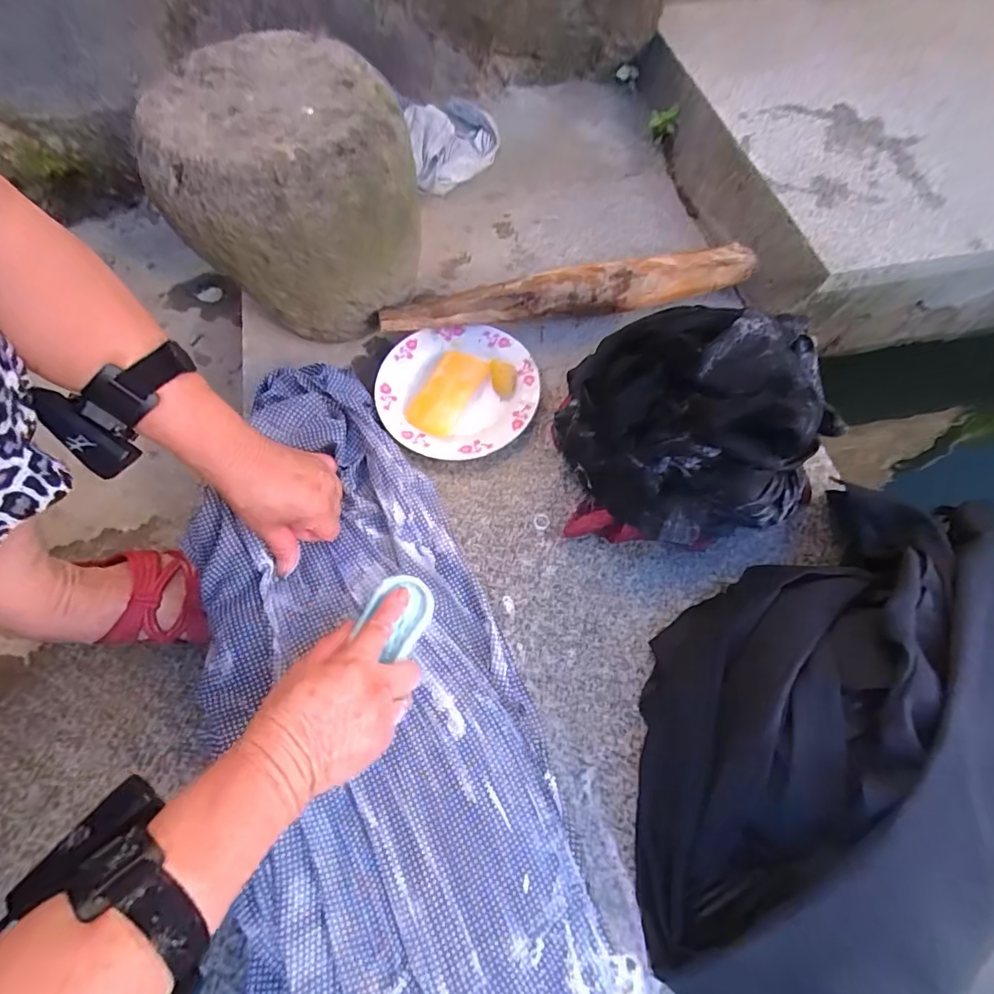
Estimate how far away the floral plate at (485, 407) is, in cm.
50.5
